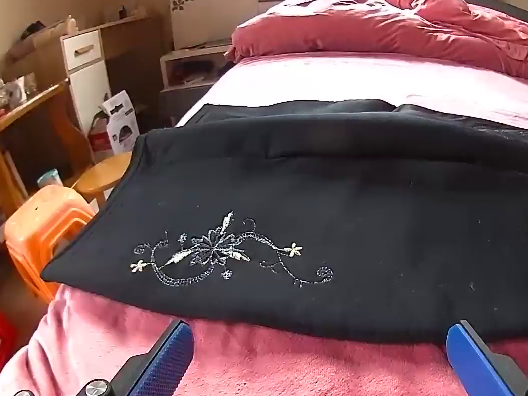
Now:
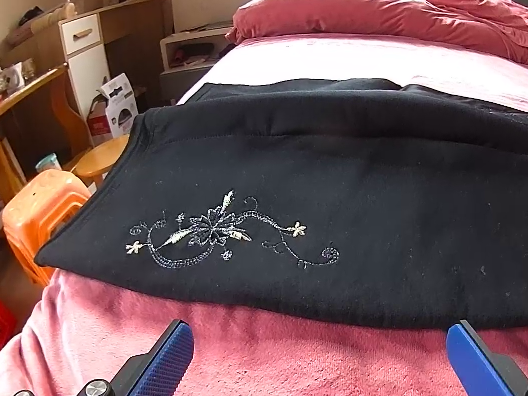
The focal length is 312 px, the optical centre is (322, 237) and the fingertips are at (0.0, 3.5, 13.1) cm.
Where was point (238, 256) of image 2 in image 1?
[238, 275]
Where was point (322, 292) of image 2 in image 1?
[317, 309]
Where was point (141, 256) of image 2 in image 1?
[145, 274]
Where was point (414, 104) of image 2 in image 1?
[407, 125]
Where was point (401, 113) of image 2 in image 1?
[394, 134]
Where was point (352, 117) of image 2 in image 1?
[346, 139]
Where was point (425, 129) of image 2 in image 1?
[417, 149]
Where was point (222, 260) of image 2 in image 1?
[223, 279]
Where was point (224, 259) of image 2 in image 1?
[224, 278]
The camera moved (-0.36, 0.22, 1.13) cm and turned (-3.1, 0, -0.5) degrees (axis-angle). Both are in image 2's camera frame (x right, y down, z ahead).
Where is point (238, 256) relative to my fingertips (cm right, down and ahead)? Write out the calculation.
In image 1: (238, 275)
Lens distortion: small
With the camera's turn undone = (238, 275) rotated by (3.1, 0, 0.5) degrees = (238, 257)
Parallax in y = 257 - 256 = 1 px, too small to triangulate
Estimated depth ≈ 19.8 cm
Right of the camera ≈ -5.5 cm
Down from the camera ≈ 1.2 cm
Offset = (right, down, depth) - fingertips = (-5.5, 1.2, 19.8) - (0.0, 3.5, 13.1) = (-5.5, -2.3, 6.7) cm
Between the fingers? no
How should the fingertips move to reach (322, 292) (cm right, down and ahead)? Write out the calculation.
In image 1: (317, 309)
Lens distortion: small
With the camera's turn undone = (317, 309) rotated by (3.1, 0, 0.5) degrees = (317, 291)
Parallax in x = 317 - 322 = -5 px, too small to triangulate
Estimated depth ≈ 18.0 cm
Right of the camera = (x - centre x) * depth / focal length = (322 - 322) * 18.0 / 312 = 0.0 cm
Down from the camera = (y - centre y) * depth / focal length = (292 - 237) * 18.0 / 312 = 3.2 cm
Offset = (right, down, depth) - fingertips = (0.0, 3.2, 18.0) - (0.0, 3.5, 13.1) = (0.0, -0.3, 4.9) cm
Between the fingers? no
